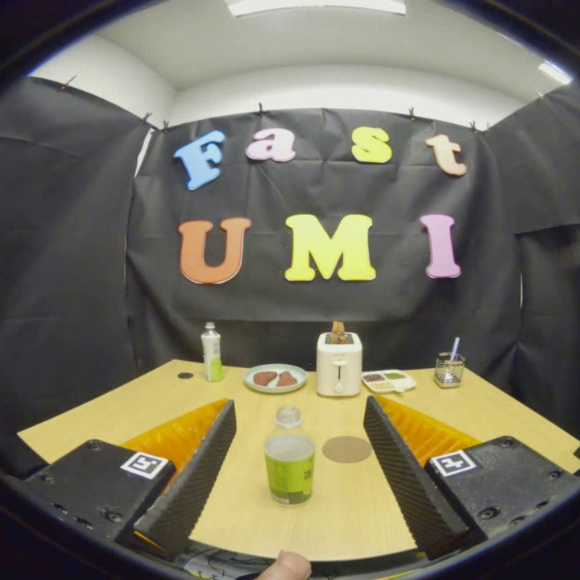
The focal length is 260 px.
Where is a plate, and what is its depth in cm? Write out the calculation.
Position in the image: (278, 369)
Edge pixels: (244, 378), (306, 378)
Apparent size = 306 - 244 = 62 px
Physical size ~ 19.5 cm
Depth = focal length * physical size / apparent size = 260 * 19.5 / 62 = 81.8 cm
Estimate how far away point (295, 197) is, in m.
0.999
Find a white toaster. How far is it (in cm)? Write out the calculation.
Position in the image: (339, 357)
Edge pixels: (316, 364), (361, 364)
Apparent size = 361 - 316 = 45 px
Physical size ~ 12.1 cm
Depth = focal length * physical size / apparent size = 260 * 12.1 / 45 = 69.9 cm
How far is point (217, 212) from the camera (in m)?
1.006
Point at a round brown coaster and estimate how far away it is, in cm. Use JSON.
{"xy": [346, 449], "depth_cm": 40.3}
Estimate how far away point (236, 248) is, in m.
0.990
